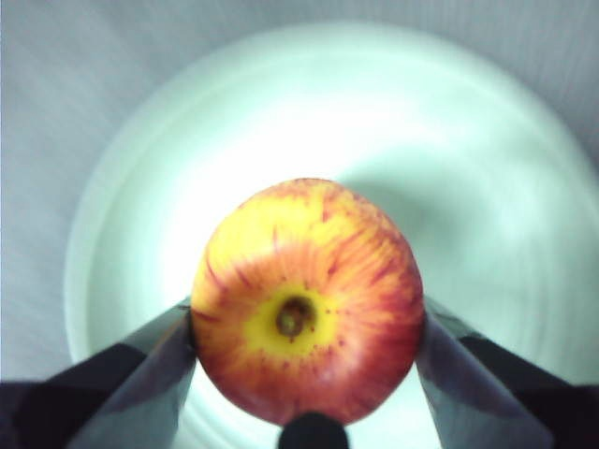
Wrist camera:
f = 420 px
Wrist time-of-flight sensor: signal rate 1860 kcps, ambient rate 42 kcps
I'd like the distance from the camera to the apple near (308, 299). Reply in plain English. Looks like 10.8cm.
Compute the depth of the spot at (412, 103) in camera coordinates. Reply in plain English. 16.5cm.
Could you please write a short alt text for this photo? A red and yellow apple is seen close up above a pale green plate, with dark gripper parts at the bottom edge.
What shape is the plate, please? Round
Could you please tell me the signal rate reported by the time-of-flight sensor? 1860 kcps
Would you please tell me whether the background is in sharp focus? No, the plate and the surface around it look blurry.
